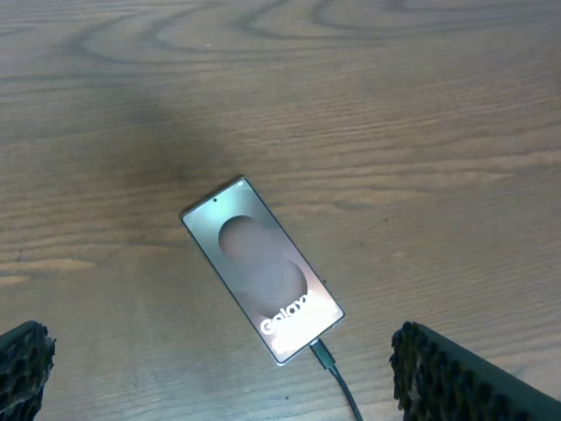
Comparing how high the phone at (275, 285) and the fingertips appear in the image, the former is higher.
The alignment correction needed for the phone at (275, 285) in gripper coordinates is 4.6 cm right and 14.3 cm down.
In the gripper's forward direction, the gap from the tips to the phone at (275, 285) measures 21.2 cm.
